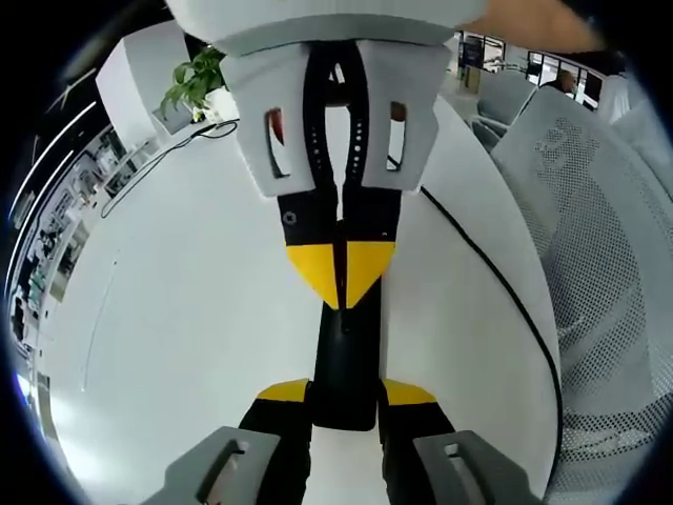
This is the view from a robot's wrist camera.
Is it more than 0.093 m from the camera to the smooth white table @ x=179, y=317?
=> yes
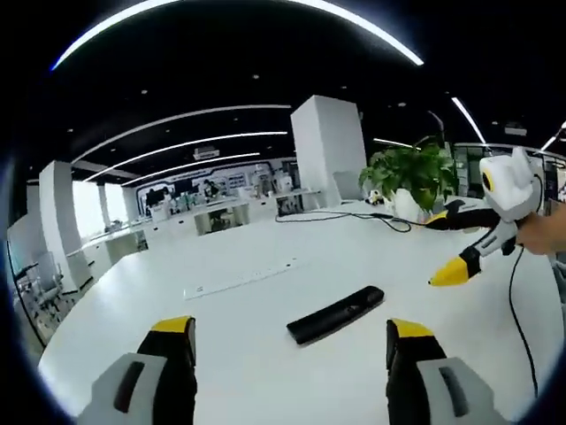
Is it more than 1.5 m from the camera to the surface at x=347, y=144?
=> yes
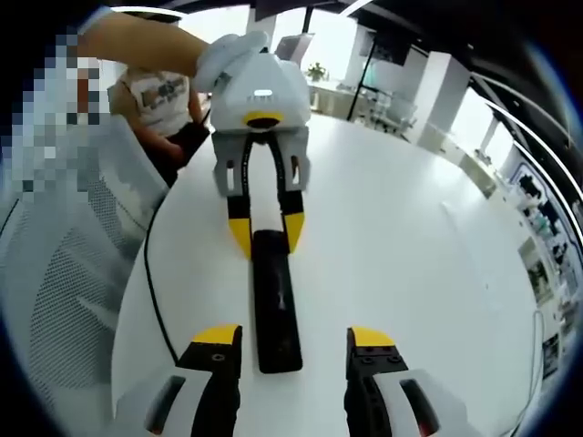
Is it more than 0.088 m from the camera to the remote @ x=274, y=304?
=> yes
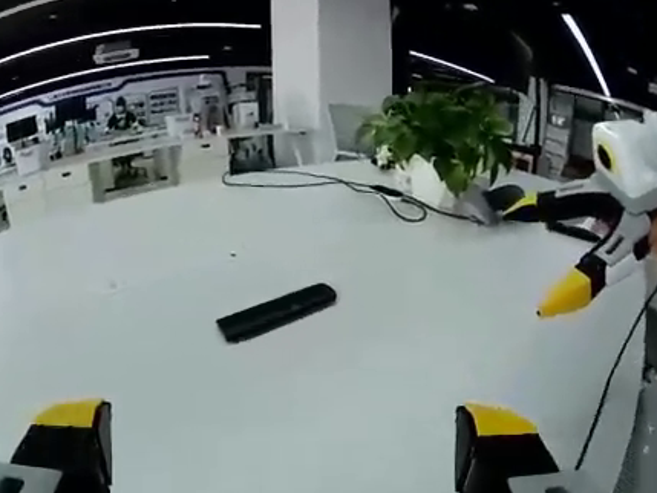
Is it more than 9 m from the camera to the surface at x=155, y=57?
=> no
